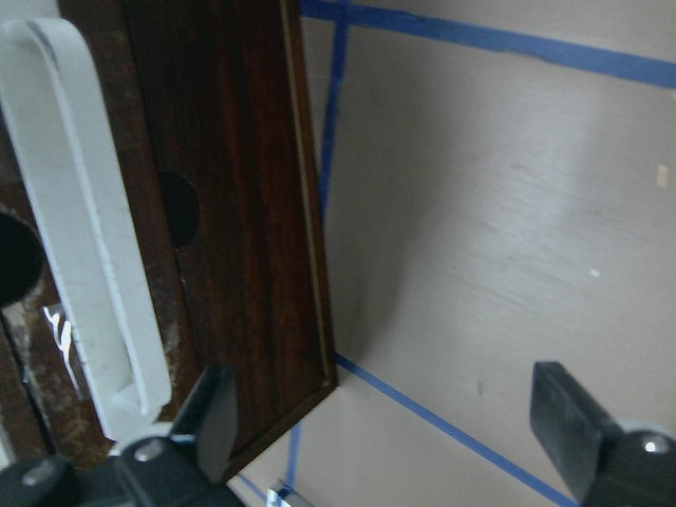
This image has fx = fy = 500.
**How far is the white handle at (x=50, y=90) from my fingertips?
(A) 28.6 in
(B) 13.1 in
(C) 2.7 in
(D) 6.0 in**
D

